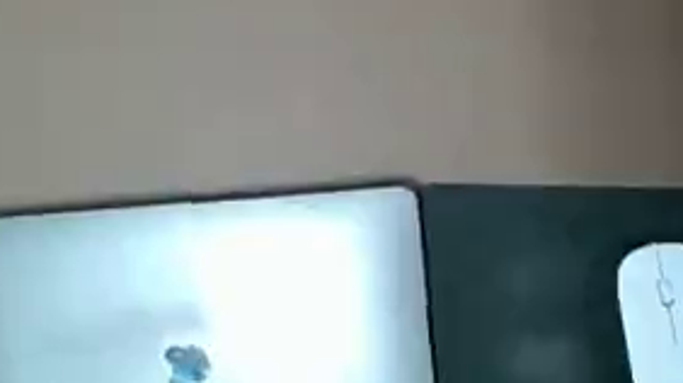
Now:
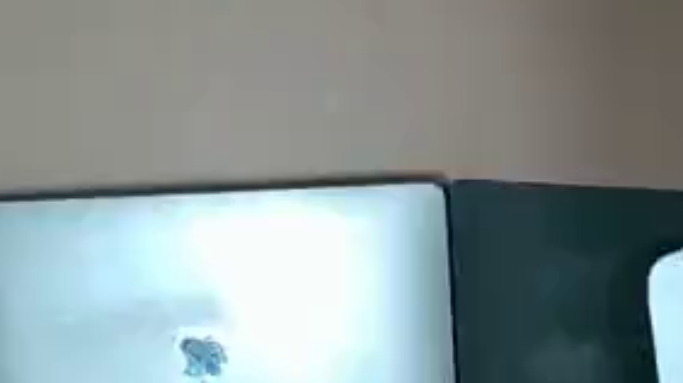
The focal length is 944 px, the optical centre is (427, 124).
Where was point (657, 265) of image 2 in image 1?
[626, 260]
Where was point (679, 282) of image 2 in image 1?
[647, 276]
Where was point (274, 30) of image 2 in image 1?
[250, 44]
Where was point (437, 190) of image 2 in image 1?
[409, 194]
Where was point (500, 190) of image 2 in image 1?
[471, 191]
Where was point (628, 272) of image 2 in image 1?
[599, 269]
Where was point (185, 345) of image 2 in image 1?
[169, 354]
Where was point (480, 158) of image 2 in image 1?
[452, 163]
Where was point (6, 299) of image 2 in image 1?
out of view
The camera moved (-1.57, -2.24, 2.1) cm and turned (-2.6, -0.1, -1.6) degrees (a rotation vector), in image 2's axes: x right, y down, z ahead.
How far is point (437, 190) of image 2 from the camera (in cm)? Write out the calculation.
Match in image 1: (409, 194)
Lens distortion: small
With the camera's turn undone = (409, 194) rotated by (2.6, 0.1, 1.6) degrees = (409, 151)
Disparity in y = 151 - 190 = -39 px
Pixels from centre = 151 - 124 = 27 px
Depth = (focal length * move down - pixels from centre * move ahead) / disparity = (944 * (-2.24) - 27 * 2.1) / (-39) = (-2114.56 - 56.7) / (-39) = -2171.26 / (-39) = 55.7 cm
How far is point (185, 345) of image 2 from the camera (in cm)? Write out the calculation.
Match in image 1: (169, 354)
Lens distortion: small
With the camera's turn undone = (169, 354) rotated by (2.6, 0.1, 1.6) degrees = (168, 302)
Disparity in y = 302 - 345 = -43 px
Pixels from centre = 302 - 124 = 178 px
Depth = (focal length * move down - pixels from centre * move ahead) / disparity = (944 * (-2.24) - 178 * 2.1) / (-43) = (-2114.56 - 373.8) / (-43) = -2488.36 / (-43) = 57.9 cm
